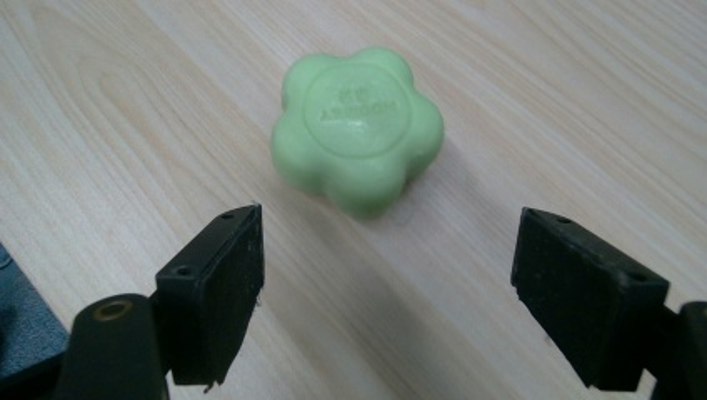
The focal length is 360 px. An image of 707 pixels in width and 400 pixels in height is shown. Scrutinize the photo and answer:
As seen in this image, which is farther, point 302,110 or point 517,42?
point 517,42

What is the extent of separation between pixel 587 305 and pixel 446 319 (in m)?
0.08

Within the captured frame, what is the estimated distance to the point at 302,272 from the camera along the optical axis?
0.486ft

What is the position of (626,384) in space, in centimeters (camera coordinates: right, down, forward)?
(5.2, 3.5, 6.8)

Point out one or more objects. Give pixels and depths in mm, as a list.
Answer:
- soap (357,129): 128 mm

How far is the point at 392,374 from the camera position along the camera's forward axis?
140 millimetres

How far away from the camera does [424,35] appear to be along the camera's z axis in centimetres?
18.4

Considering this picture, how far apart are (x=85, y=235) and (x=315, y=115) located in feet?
0.35

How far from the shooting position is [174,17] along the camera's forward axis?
179 mm

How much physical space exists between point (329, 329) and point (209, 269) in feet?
0.28

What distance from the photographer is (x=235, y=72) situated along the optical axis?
0.565 ft

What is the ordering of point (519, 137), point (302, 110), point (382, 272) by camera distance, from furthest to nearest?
point (519, 137)
point (382, 272)
point (302, 110)

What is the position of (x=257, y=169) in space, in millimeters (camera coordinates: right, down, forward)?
(-42, -13, 159)

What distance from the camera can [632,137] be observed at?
0.17m

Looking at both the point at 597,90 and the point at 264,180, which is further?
the point at 597,90

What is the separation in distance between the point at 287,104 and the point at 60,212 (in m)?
0.11

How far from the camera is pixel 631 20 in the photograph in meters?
0.19

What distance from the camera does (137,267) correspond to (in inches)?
5.72
